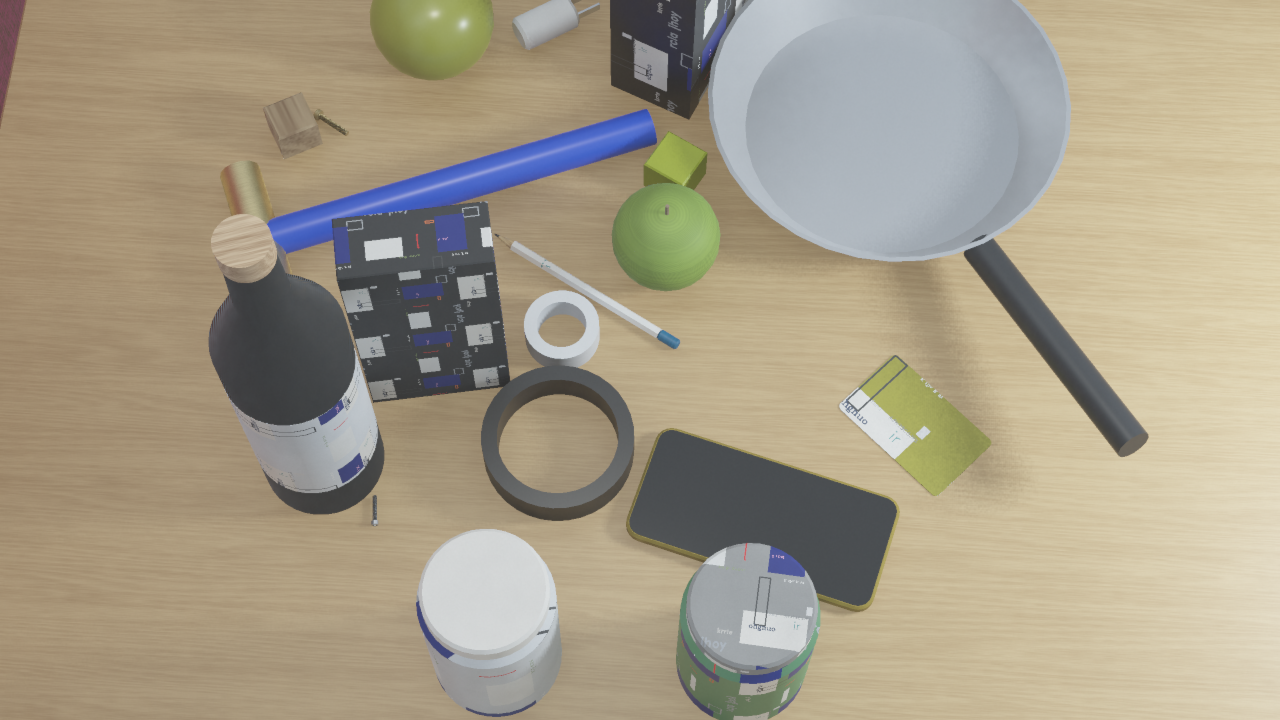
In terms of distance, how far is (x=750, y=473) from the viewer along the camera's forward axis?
125.4 cm

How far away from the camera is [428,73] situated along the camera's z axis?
1338mm

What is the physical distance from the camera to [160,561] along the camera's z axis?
123.7cm

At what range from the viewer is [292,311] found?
1.048 meters

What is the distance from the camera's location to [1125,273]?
4.336 ft

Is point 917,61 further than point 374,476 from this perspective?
Yes

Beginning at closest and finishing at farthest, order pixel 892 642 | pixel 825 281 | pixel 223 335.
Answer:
pixel 223 335 → pixel 892 642 → pixel 825 281

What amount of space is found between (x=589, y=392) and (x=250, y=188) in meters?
0.264

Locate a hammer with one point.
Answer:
(437, 183)

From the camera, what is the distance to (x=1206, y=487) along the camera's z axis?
1.262 metres

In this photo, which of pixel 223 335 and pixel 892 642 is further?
pixel 892 642

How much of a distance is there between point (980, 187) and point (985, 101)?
0.221 feet

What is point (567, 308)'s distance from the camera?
4.256ft

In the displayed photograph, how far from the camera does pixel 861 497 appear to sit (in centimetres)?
124.8

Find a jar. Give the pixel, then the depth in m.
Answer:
(746, 632), 1.097 m

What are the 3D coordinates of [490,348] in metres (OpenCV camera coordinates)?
(-0.092, -0.007, 1.227)

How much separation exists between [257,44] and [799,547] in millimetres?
518

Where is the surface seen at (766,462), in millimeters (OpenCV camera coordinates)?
(80, 64, 1257)

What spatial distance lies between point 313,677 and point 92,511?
179mm
